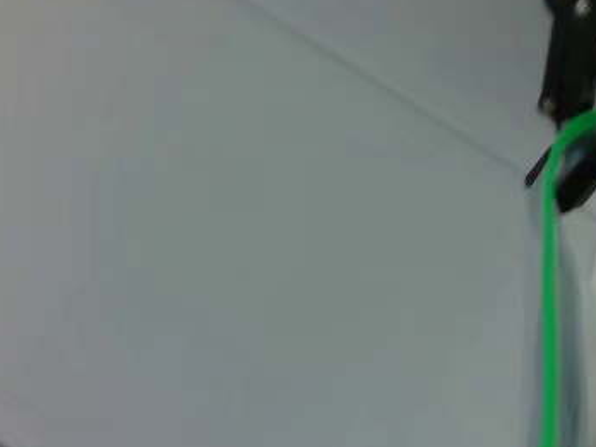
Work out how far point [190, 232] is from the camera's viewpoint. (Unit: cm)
62.0 cm
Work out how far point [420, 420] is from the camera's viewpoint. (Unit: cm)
60.9 cm
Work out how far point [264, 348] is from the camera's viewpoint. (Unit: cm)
59.5 cm
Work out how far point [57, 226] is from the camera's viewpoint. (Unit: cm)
58.6 cm
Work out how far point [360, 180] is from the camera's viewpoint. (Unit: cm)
69.7 cm
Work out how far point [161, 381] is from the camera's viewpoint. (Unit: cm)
55.8 cm
